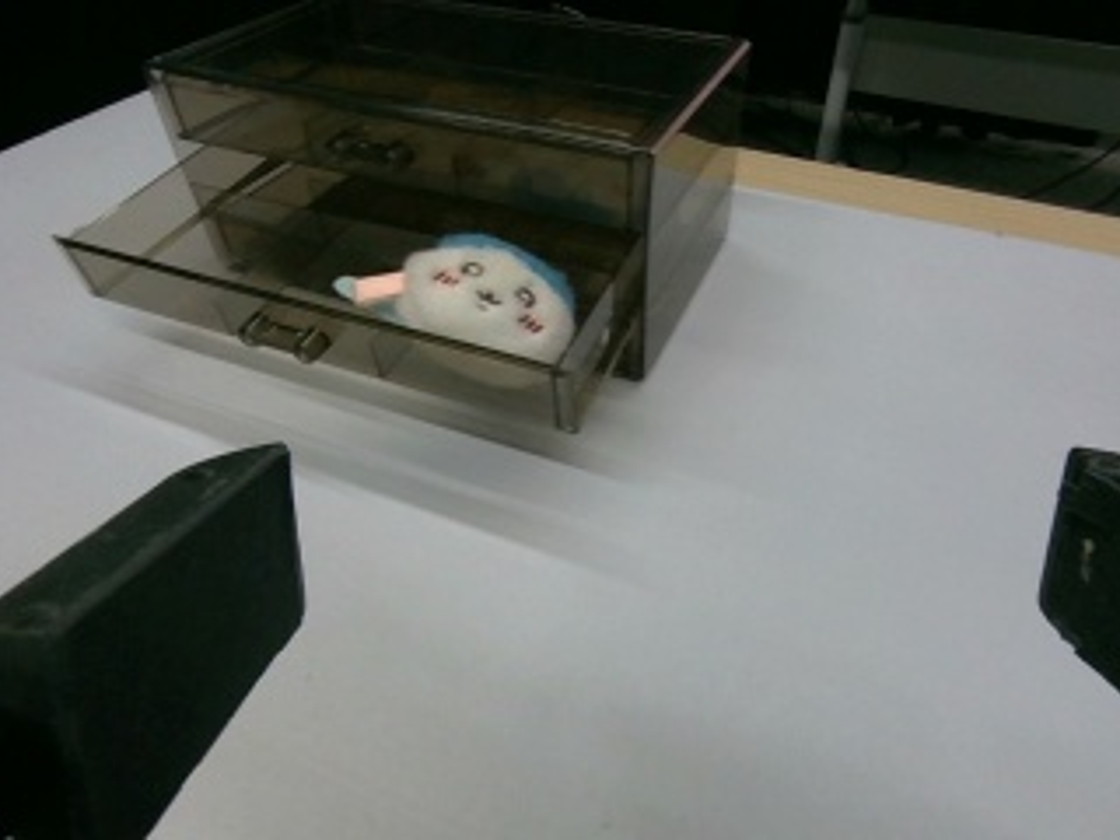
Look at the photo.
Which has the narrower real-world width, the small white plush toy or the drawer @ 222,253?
The small white plush toy

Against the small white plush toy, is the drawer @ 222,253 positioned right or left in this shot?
Left

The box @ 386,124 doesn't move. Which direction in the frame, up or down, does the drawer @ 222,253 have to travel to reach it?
Up

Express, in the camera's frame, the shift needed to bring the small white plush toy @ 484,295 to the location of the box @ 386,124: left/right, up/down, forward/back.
1.7 inches to the left; 2.8 inches up; 1.4 inches forward

